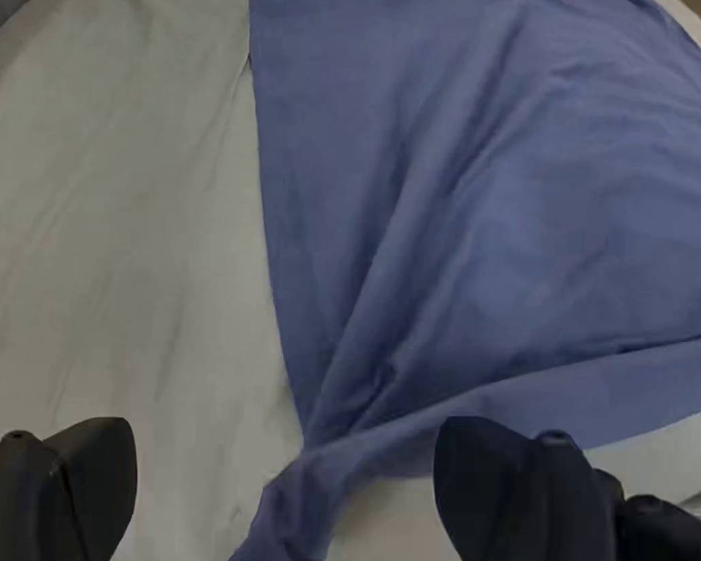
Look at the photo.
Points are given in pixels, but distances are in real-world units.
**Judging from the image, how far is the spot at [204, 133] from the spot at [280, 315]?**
The distance is about 14.2 centimetres.

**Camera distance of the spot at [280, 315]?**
17.4 centimetres.

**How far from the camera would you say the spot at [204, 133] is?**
Looks like 23.0 centimetres.

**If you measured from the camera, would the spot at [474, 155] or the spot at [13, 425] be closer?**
The spot at [13, 425] is nearer the lens.

